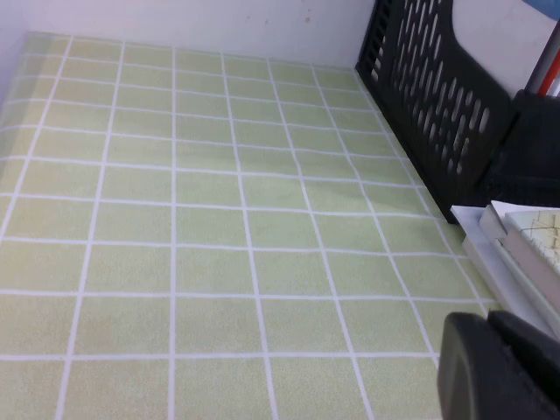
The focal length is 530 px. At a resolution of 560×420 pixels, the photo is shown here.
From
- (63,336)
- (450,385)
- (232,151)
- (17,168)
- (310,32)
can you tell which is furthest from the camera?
(310,32)

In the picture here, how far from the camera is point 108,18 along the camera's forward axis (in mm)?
549

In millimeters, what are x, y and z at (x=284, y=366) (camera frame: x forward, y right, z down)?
(291, 1, 82)

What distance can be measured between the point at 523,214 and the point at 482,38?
5.34 inches

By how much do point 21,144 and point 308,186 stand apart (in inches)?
8.56

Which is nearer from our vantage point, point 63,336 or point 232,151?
point 63,336

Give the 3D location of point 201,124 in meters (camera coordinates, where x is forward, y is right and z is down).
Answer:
(0.466, -0.070, -0.080)

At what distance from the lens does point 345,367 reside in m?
0.30

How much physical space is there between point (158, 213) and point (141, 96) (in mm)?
164

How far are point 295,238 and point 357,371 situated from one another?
109mm

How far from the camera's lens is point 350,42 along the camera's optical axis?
24.03 inches

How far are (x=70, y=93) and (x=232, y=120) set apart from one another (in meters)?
0.14

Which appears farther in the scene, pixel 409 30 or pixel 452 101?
pixel 409 30

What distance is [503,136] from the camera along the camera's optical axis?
14.59 inches

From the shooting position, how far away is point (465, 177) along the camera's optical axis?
408 mm

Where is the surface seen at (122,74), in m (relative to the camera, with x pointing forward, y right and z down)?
(0.506, -0.150, -0.133)

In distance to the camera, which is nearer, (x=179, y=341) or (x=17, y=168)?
(x=179, y=341)

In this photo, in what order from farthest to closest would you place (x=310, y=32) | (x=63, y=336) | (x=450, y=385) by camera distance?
1. (x=310, y=32)
2. (x=63, y=336)
3. (x=450, y=385)

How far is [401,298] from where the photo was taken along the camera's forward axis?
0.35 meters

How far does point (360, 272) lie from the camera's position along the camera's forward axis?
358 mm

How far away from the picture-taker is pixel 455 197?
41.7 cm

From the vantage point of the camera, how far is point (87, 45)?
21.25 inches

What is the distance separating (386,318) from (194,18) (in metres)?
0.39
